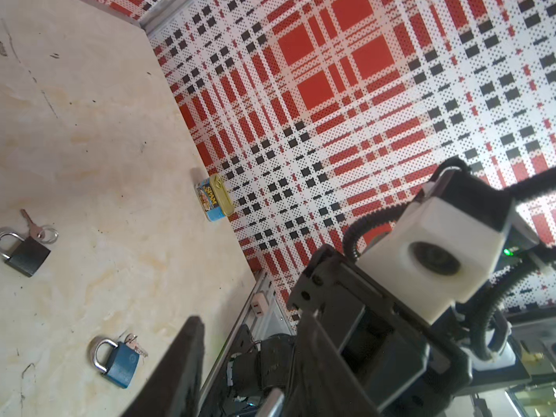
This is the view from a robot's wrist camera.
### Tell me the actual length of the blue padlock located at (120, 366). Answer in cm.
5.9 centimetres

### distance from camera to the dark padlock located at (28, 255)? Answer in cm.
29.0 centimetres

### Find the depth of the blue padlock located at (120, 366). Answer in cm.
32.7 centimetres

